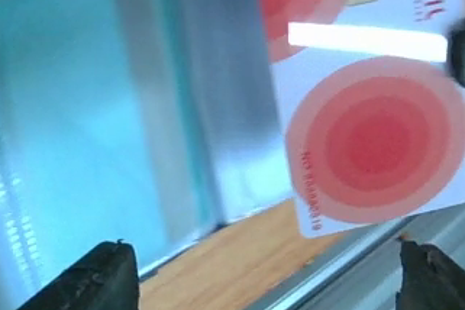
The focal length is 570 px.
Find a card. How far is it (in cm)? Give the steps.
Pixel: (359, 15)
Opposite edges: (275, 97), (446, 69)
Apparent size = √((446 − 275)² + (97 − 69)²) = 173 px
Physical size ≈ 4.8 cm
Distance from the camera = focal length × physical size ÷ apparent size = 570 × 4.8 ÷ 173 = 15.8 cm
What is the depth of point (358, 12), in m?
0.147
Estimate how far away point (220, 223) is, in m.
0.193
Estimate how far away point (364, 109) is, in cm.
15.6
